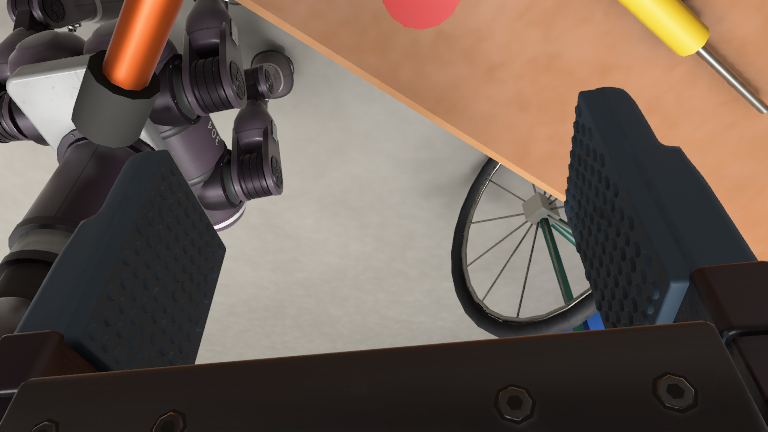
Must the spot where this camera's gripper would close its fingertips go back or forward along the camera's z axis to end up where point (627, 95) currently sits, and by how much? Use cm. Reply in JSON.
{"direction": "back", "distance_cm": 2.4}

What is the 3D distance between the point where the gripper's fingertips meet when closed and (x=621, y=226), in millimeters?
59

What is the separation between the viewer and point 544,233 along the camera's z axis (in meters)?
1.37

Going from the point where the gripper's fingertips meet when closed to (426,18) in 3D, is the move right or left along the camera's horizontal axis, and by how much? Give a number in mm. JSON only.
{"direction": "right", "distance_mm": 23}

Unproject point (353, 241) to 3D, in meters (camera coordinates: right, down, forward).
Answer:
(-0.120, 0.100, 2.019)

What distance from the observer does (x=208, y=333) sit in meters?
2.52

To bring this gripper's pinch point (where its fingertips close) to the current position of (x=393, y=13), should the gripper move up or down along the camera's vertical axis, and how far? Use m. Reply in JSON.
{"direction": "up", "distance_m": 0.093}

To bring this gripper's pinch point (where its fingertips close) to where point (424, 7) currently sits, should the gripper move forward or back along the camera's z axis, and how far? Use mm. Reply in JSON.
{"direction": "forward", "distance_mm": 127}

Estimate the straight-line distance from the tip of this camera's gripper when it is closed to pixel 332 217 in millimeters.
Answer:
1800

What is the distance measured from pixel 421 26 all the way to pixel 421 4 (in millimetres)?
11

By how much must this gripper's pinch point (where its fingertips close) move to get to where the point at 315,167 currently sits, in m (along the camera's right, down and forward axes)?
(-0.230, -0.155, 1.613)

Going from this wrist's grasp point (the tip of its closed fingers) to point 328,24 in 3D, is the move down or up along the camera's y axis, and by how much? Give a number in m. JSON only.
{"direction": "up", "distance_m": 0.171}

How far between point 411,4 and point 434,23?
1.6 cm

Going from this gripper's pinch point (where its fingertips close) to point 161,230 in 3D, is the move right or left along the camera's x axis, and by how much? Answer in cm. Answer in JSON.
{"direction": "left", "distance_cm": 4.8}

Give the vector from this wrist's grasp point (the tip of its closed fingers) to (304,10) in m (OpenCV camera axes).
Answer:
(-0.071, -0.180, 0.343)

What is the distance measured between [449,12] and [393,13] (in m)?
0.03

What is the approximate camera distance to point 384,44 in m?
0.50

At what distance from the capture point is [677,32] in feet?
1.49

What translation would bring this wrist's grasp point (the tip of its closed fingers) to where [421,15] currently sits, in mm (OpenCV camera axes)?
(21, -93, 130)

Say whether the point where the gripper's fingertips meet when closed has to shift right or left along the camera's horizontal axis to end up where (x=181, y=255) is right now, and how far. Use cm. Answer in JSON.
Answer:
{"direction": "left", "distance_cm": 4.7}
